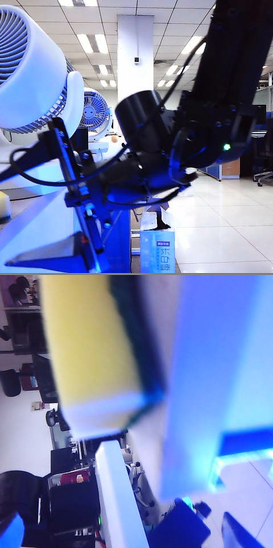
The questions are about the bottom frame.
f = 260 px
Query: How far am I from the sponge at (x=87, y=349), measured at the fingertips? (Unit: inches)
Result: 2 in.
